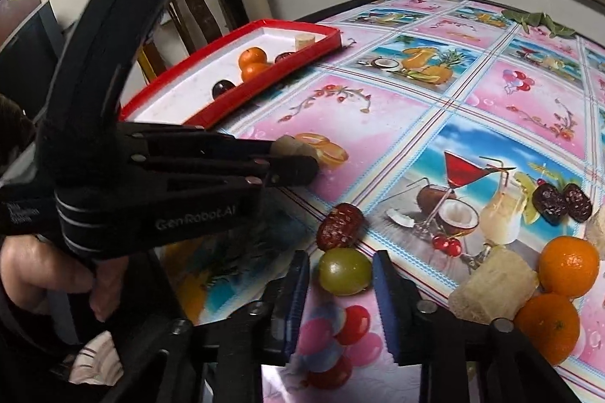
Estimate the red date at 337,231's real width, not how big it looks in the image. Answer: Measured across, the red date at 337,231 comes to 0.8 inches.
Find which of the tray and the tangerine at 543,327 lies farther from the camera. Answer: Depth comparison of the tray and the tangerine at 543,327: the farther is the tray.
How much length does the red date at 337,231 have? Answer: Judging from the image, the red date at 337,231 is about 1.1 inches long.
